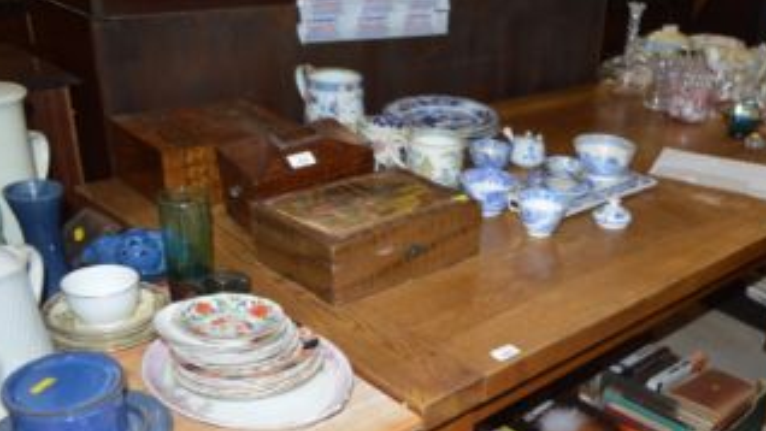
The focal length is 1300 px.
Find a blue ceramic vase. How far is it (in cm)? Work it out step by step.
Pixel: (42, 225)
Edges: (30, 181), (56, 290)
Apparent size = √((56 − 30)² + (290 − 181)²) = 112 px
Physical size ≈ 15.3 cm
Depth = focal length × physical size ÷ apparent size = 1300 × 15.3 ÷ 112 = 177.6 cm
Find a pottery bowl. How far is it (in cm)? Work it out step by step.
Pixel: (66, 408)
Edges: (10, 417), (124, 396)
Apparent size = √((124 − 10)² + (417 − 396)²) = 116 px
Physical size ≈ 13.3 cm
Depth = focal length × physical size ÷ apparent size = 1300 × 13.3 ÷ 116 = 149.1 cm
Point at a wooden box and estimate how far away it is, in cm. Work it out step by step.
Pixel: (364, 232)
Edges: (254, 241), (480, 222)
Apparent size = √((480 − 254)² + (241 − 222)²) = 227 px
Physical size ≈ 32.7 cm
Depth = focal length × physical size ÷ apparent size = 1300 × 32.7 ÷ 227 = 187.3 cm
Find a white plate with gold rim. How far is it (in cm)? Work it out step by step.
Pixel: (254, 410)
Edges: (150, 391), (348, 398)
Apparent size = √((348 − 150)² + (398 − 391)²) = 198 px
Physical size ≈ 24.9 cm
Depth = focal length × physical size ÷ apparent size = 1300 × 24.9 ÷ 198 = 163.5 cm
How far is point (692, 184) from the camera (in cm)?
240.9
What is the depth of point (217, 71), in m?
2.223
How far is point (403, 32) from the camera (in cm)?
248.2
